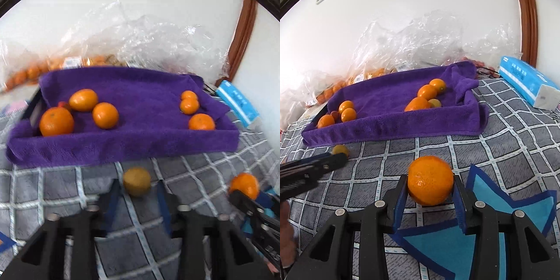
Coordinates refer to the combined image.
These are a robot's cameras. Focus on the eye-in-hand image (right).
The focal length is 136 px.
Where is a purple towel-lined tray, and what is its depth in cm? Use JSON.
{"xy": [392, 126], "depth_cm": 17.2}
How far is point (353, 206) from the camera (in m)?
0.117
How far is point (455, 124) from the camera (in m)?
0.165
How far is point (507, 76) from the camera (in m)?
0.251
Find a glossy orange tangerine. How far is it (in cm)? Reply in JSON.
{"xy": [430, 180], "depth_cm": 9.9}
